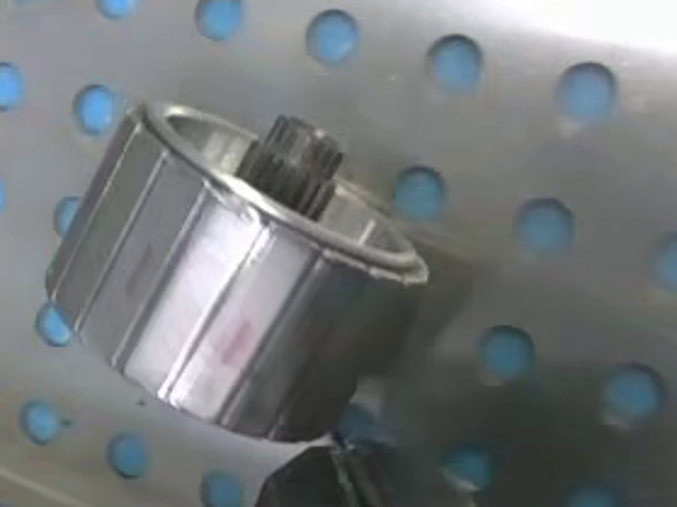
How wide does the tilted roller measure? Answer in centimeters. 3.2
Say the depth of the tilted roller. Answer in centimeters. 8.5
